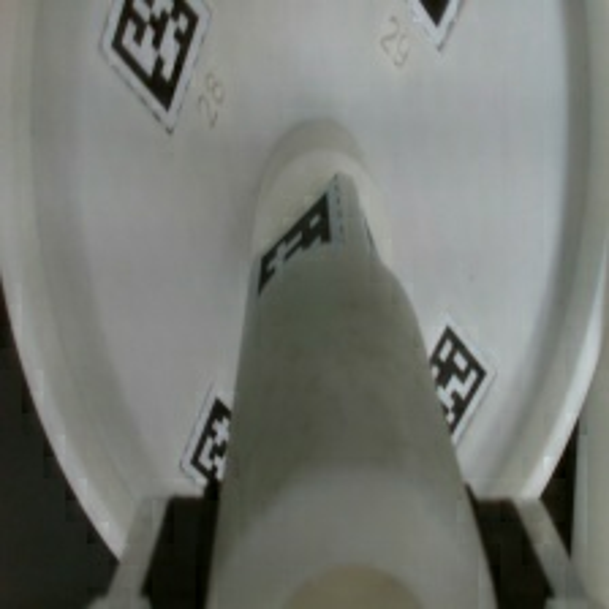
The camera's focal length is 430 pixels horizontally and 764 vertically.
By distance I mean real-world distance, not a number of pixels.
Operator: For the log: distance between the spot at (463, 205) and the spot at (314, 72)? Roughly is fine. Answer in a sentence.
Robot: In the real scene, the spot at (463, 205) and the spot at (314, 72) are separated by 2 inches, point to point.
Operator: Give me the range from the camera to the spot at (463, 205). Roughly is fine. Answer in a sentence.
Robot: The image puts the spot at (463, 205) at a depth of 6 inches.
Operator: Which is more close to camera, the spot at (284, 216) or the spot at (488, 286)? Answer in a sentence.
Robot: In the comparison between the spot at (284, 216) and the spot at (488, 286), the closer to the camera is the spot at (284, 216).
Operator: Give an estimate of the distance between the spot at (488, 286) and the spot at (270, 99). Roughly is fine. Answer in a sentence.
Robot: The 3D distance between the spot at (488, 286) and the spot at (270, 99) comes to 4 inches.
